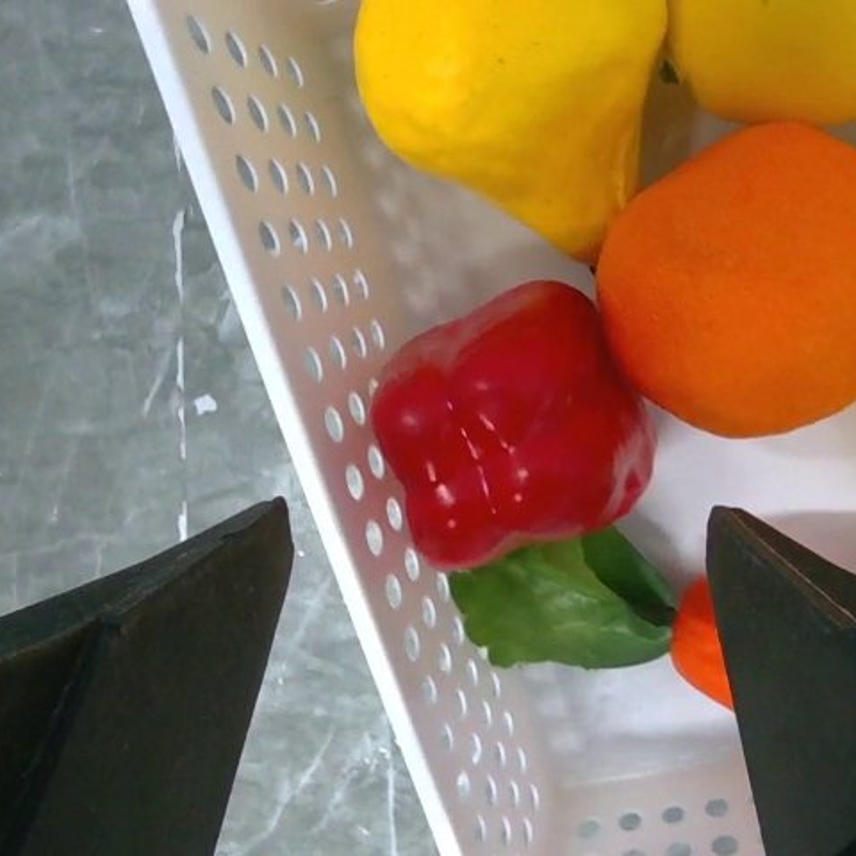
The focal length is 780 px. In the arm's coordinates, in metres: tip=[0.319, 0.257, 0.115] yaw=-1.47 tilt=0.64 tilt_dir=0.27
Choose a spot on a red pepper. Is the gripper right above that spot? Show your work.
Red pepper: pixel (512, 425)
Going straight down, the gripper lands at: (513, 493)
Error right in the image ≈ -0.001 m
Error up in the image ≈ 0.014 m
Image right, in the arm's axes = (cos(yaw), sin(yaw)) = (cos(-1.47), sin(-1.47)) = (0.101, -0.995)
Image up, in the arm's axes = (-sin(yaw), cos(yaw)) = (0.995, 0.101)
Move = error right × image right + error up × image up = -0.001 × (0.101, -0.995) + 0.014 × (0.995, 0.101) = (0.014, 0.002) m
Goal = tip + move = (0.319, 0.257) + (0.014, 0.002) = (0.333, 0.259) m
Distance to move = √(0.014² + 0.002²) = 0.014 m
Lined up (within 0.02 m)? 0.014 < 0.02, so yes
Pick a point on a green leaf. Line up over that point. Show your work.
Green leaf: pixel (562, 601)
Going straight down, the gripper lands at: (513, 493)
Error right in the image ≈ 0.004 m
Error up in the image ≈ -0.057 m
Image right, in the arm's axes = (cos(yaw), sin(yaw)) = (cos(-1.47), sin(-1.47)) = (0.101, -0.995)
Image up, in the arm's axes = (-sin(yaw), cos(yaw)) = (0.995, 0.101)
Move = error right × image right + error up × image up = 0.004 × (0.101, -0.995) + (-0.057) × (0.995, 0.101) = (-0.056, -0.010) m
Goal = tip + move = (0.319, 0.257) + (-0.056, -0.010) = (0.263, 0.247) m
Distance to move = √((-0.056)² + (-0.010)²) = 0.057 m
Already lined up (within 0.02 m)? 0.057 ≥ 0.02, so no
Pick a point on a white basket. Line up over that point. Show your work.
White basket: pixel (295, 286)
Going straight down, the gripper lands at: (513, 493)
Error right in the image ≈ -0.054 m
Error up in the image ≈ 0.042 m
Image right, in the arm's axes = (cos(yaw), sin(yaw)) = (cos(-1.47), sin(-1.47)) = (0.101, -0.995)
Image up, in the arm's axes = (-sin(yaw), cos(yaw)) = (0.995, 0.101)
Move = error right × image right + error up × image up = -0.054 × (0.101, -0.995) + 0.042 × (0.995, 0.101) = (0.036, 0.058) m
Goal = tip + move = (0.319, 0.257) + (0.036, 0.058) = (0.355, 0.315) m
Distance to move = √(0.036² + 0.058²) = 0.068 m
Already lined up (within 0.02 m)? 0.068 ≥ 0.02, so no
